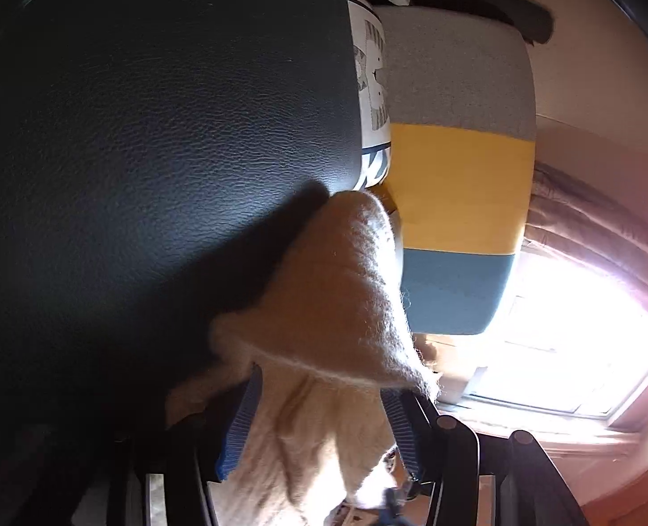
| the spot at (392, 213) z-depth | 75.4cm |
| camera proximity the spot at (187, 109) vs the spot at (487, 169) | the spot at (187, 109) |
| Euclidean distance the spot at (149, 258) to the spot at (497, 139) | 80.6cm |
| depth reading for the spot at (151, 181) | 7.4cm |
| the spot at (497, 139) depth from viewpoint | 58.2cm |
